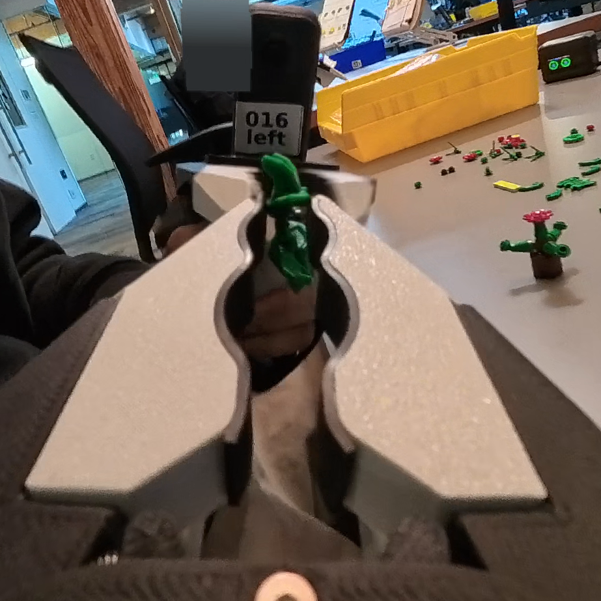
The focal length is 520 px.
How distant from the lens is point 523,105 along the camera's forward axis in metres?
0.714

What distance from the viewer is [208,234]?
0.111 m

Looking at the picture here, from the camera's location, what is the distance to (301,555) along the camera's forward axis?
262 millimetres

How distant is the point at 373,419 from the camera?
0.248 feet

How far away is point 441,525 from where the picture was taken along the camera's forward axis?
66 mm

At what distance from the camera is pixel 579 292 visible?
0.917ft

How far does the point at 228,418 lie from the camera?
75mm

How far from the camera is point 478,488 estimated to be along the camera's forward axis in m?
0.068

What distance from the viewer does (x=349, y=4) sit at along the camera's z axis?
8.051 ft
